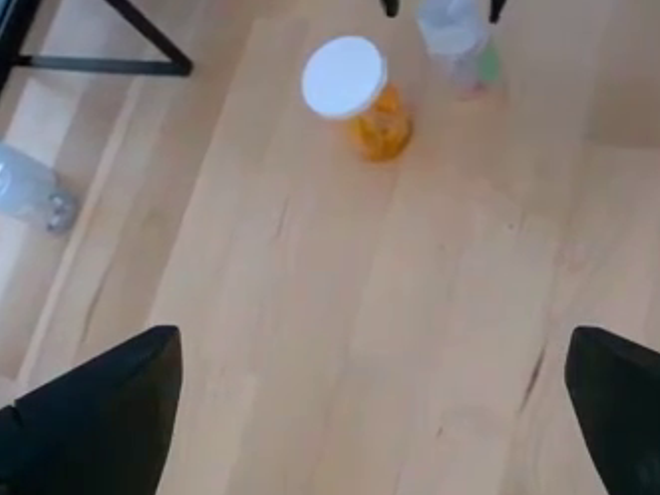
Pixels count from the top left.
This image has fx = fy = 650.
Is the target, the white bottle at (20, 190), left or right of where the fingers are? With respect to the fingers, the white bottle at (20, 190) is located on the left.
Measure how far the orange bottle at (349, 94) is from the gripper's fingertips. The distance separating the orange bottle at (349, 94) from the fingertips is 24.0 centimeters.
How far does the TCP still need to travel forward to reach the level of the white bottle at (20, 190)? The remaining forward travel before the fingers are even with the white bottle at (20, 190) is 33.6 centimeters.
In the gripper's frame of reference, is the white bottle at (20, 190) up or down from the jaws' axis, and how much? For the arm to point straight at the white bottle at (20, 190), its up/down shift in the gripper's frame is 5.5 centimeters down.
